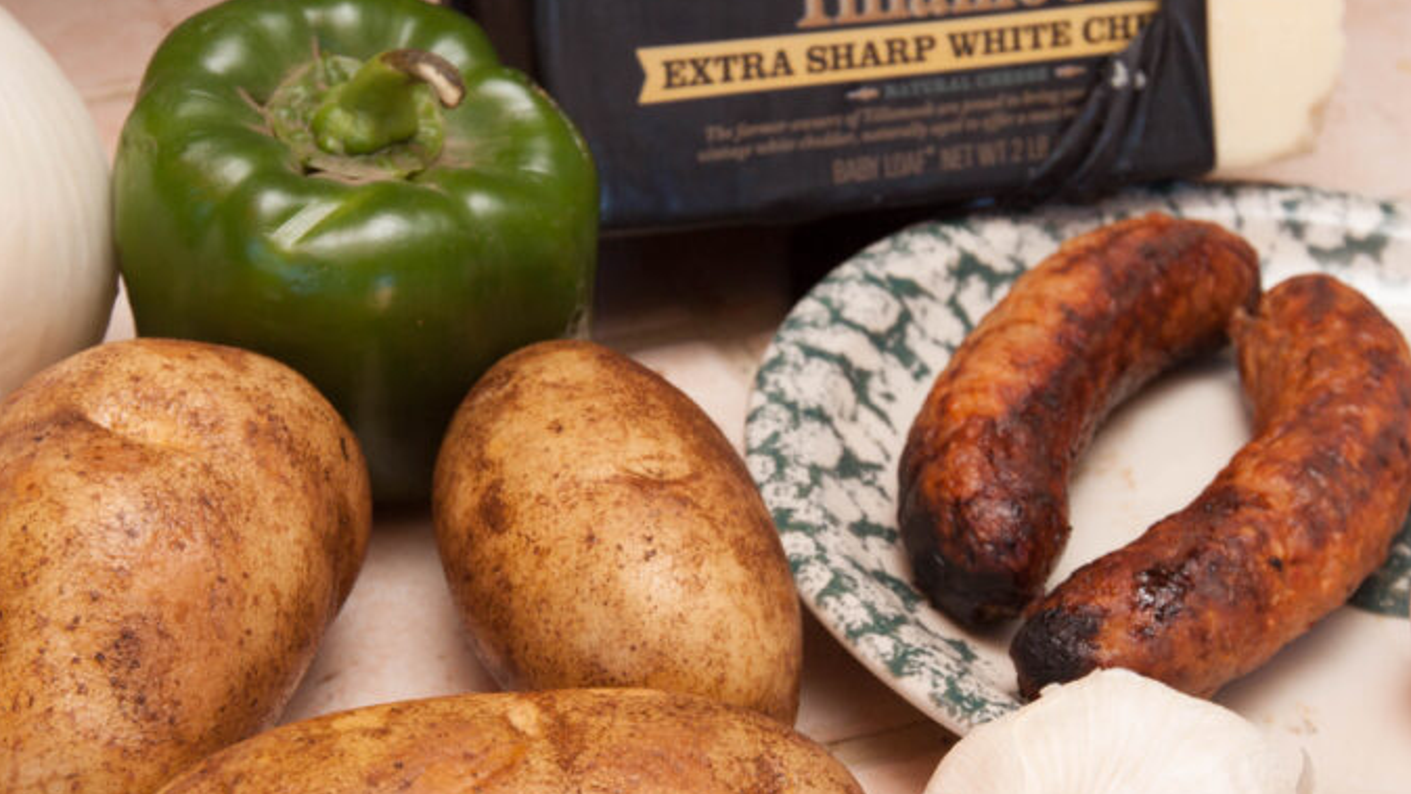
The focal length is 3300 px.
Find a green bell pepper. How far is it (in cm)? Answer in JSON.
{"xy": [352, 204], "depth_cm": 56.5}
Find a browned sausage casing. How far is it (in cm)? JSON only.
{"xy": [1255, 510], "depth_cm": 53.7}
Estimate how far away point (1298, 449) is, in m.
0.549
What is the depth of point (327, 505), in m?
0.530
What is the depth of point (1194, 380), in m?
0.628
